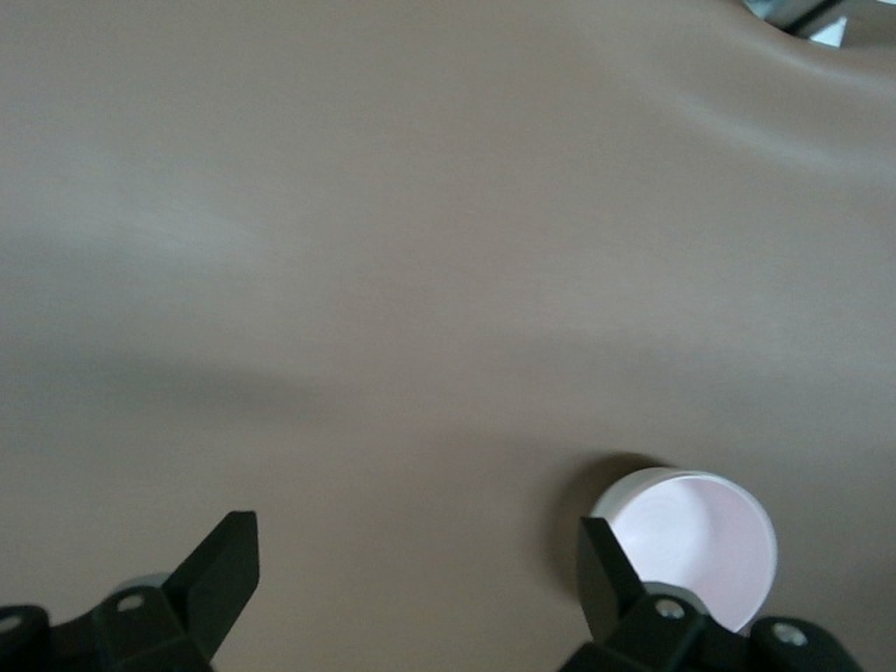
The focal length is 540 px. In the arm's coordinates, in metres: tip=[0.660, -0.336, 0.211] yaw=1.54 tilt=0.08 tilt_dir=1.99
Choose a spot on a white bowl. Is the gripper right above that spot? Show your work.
White bowl: pixel (692, 531)
Where the gripper would land: (414, 419)
Error right in the picture ≈ 0.185 m
Error up in the picture ≈ -0.078 m
Picture right, in the arm's axes = (cos(yaw), sin(yaw)) = (cos(1.54), sin(1.54)) = (0.031, 1.000)
Picture up, in the arm's axes = (-sin(yaw), cos(yaw)) = (-1.000, 0.031)
Move = error right × picture right + error up × picture up = 0.185 × (0.031, 1.000) + (-0.078) × (-1.000, 0.031) = (0.084, 0.183) m
Goal = tip + move = (0.660, -0.336) + (0.084, 0.183) = (0.744, -0.153) m
Distance to move = √(0.084² + 0.183²) = 0.201 m
Lined up (within 0.02 m)? 0.201 ≥ 0.02, so no
